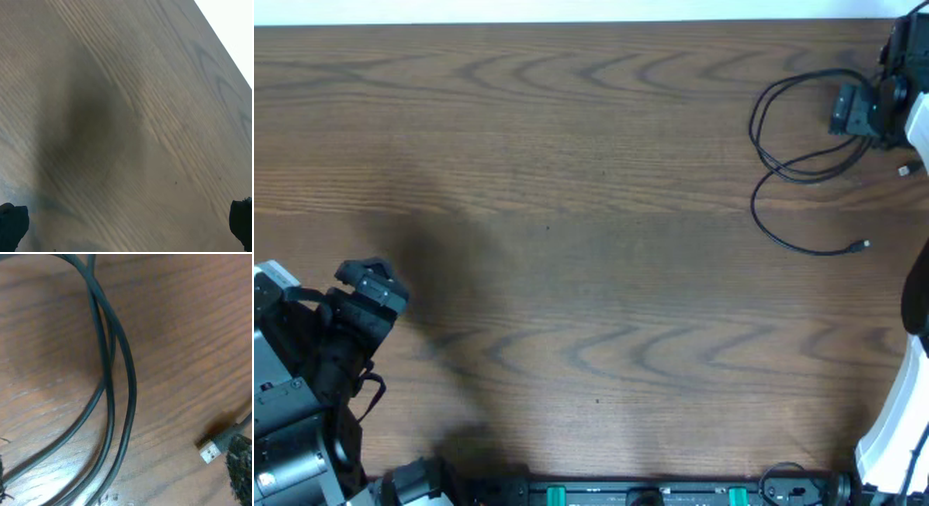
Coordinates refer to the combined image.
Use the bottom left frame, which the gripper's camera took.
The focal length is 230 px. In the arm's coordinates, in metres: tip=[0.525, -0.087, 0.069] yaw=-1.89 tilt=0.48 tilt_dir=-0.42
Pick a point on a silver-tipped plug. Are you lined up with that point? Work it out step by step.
Silver-tipped plug: pixel (210, 451)
Where the gripper would land: (103, 432)
Offset right in the image: about 0.076 m
Offset up in the image: about -0.014 m
Image right, in the arm's axes = (cos(yaw), sin(yaw)) = (cos(-1.89), sin(-1.89)) = (-0.314, -0.949)
Image up, in the arm's axes = (-sin(yaw), cos(yaw)) = (0.949, -0.314)
Move = offset right * image right + offset up * image up = 0.076 * (-0.314, -0.949) + (-0.014) * (0.949, -0.314) = (-0.037, -0.068) m
Goal = tip + move = (0.525, -0.087) + (-0.037, -0.068) = (0.488, -0.155) m
Length of the move = sqrt((-0.037)^2 + (-0.068)^2) = 0.077 m
Lined up (within 0.02 m)? 0.077 >= 0.02, so no
